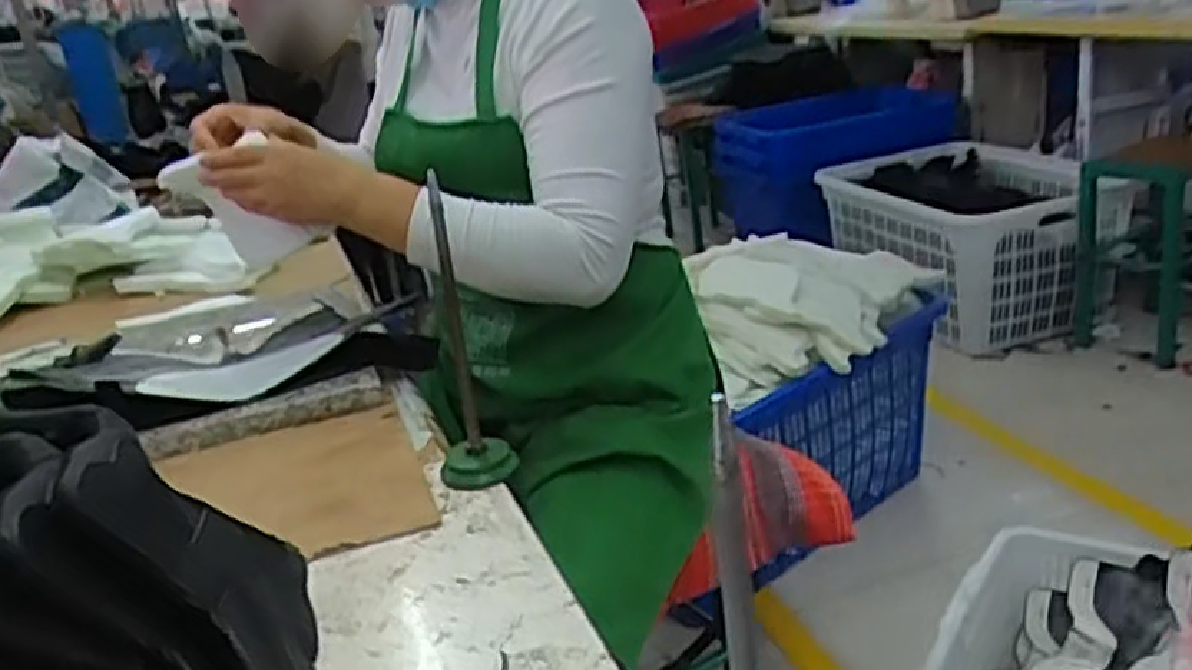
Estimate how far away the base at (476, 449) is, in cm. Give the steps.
Endpoints: (436, 175), (454, 490)
Actual span ≈ 23.9 cm
Apparent span = √((454 − 436)² + (490 − 175)²) = 316 px
Focal length ≈ 990 px
Distance = focal length × actual span ÷ apparent span = 990 × 23.9 ÷ 316 = 74.9 cm
